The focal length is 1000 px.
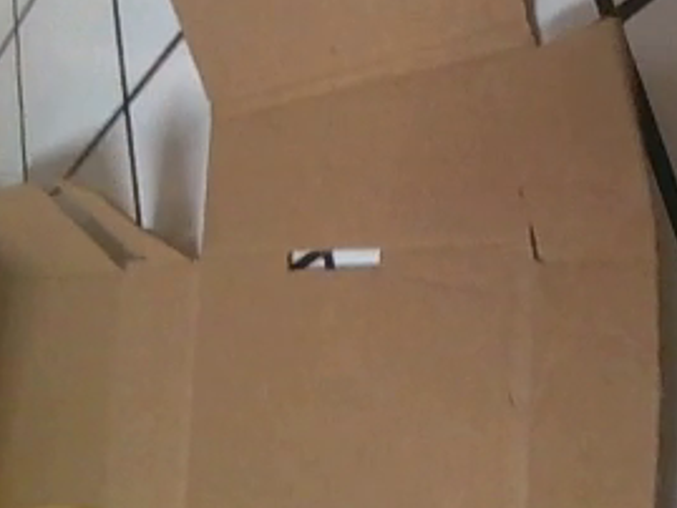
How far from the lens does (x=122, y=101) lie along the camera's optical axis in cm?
36.6

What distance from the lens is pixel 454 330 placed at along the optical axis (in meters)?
0.21

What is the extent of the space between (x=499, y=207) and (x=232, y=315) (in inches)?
4.23

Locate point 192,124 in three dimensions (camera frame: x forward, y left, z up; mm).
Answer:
(319, 44, 41)

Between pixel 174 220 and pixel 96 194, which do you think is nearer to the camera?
pixel 174 220

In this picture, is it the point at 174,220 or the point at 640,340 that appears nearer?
the point at 640,340

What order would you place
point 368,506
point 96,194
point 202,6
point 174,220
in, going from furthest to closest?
point 96,194, point 174,220, point 202,6, point 368,506

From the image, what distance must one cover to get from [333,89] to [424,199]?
4.8 centimetres

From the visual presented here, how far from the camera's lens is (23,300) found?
16.70 inches

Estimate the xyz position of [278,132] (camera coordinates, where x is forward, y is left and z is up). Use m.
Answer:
(0.270, 0.015, 0.033)

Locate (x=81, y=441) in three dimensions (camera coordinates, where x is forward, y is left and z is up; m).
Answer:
(0.364, 0.086, -0.063)

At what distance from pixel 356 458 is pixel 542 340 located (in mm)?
64

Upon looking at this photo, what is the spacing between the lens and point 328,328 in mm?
245

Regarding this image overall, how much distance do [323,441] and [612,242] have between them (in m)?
0.10

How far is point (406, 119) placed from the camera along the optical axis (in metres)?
0.23

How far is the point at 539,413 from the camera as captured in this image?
0.18m

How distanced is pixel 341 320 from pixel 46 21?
0.26 m

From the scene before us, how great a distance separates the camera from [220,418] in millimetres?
284

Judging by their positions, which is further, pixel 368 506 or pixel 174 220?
pixel 174 220

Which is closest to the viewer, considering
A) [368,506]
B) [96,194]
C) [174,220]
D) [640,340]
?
[640,340]

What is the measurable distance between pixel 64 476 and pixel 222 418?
118 mm

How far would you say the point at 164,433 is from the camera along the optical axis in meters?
0.31

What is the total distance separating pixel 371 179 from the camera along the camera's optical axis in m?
0.23
